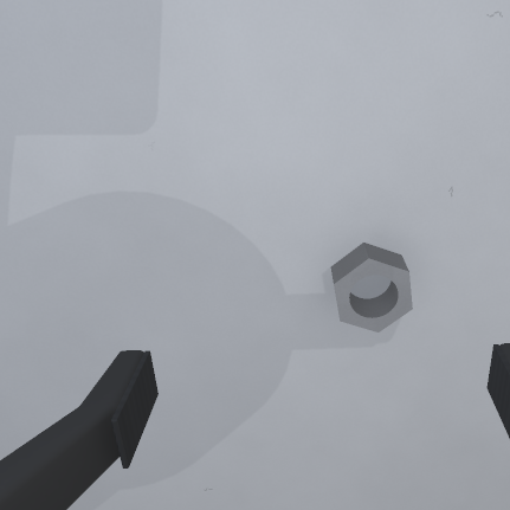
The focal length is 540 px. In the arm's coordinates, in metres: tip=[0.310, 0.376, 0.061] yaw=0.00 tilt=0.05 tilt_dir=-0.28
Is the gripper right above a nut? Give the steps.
Nut: at (381, 304)
Going straight down, the gripper lands at: (308, 224)
Gap right in the image ~ 0.025 m
Gap up in the image ~ -0.029 m
Image right, in the arm's axes = (cos(yaw), sin(yaw)) = (cos(0.00), sin(0.00)) = (1.000, 0.000)
Image up, in the arm's axes = (-sin(yaw), cos(yaw)) = (0.000, 1.000)
Move = gap right * image right + gap up * image up = 0.025 * (1.000, 0.000) + (-0.029) * (0.000, 1.000) = (0.025, -0.029) m
Target = tip + move = (0.310, 0.376) + (0.025, -0.029) = (0.335, 0.347) m
Length of the move = sqrt(0.025**2 + (-0.029)**2) = 0.038 m
Lined up (within 0.02 m)? 0.038 >= 0.02, so no
